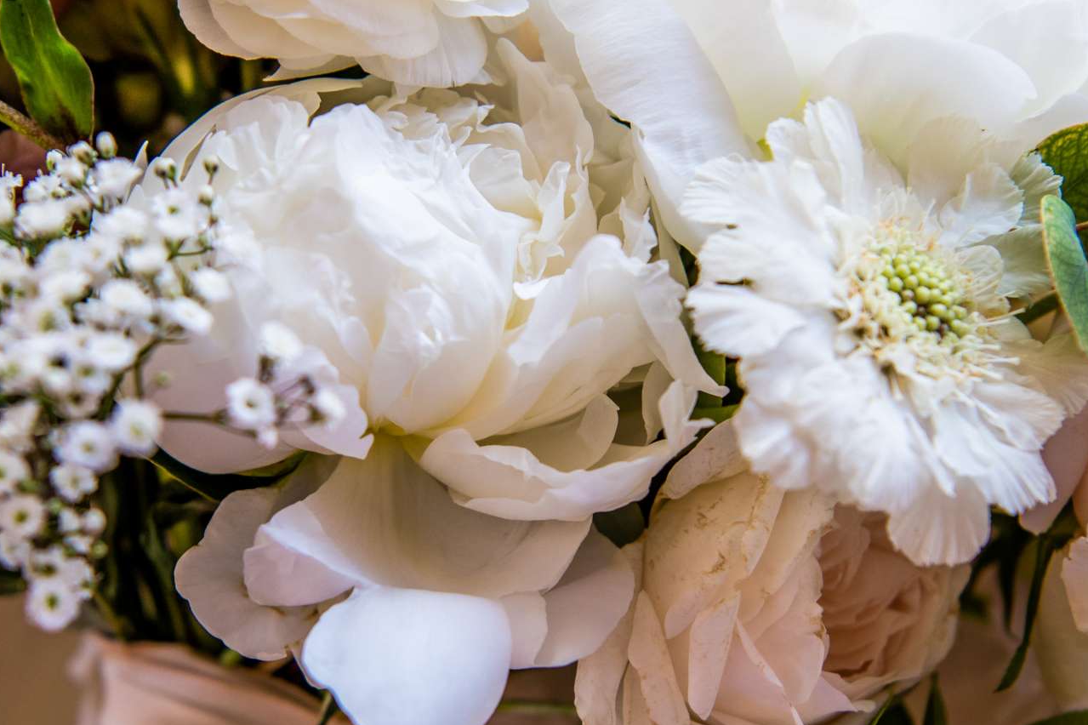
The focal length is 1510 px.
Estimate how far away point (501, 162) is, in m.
0.26
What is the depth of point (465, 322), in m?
0.24
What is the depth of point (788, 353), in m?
0.23
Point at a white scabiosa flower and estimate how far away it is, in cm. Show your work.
Location: (883, 333)
Endpoints: (768, 129), (1005, 509)
Size in the image = √((1005 − 768)² + (509 − 129)²) = 448 px
True size ≈ 7.1 cm
Distance = focal length × true size / size in the image = 1510 × 7.1 / 448 = 23.9 cm
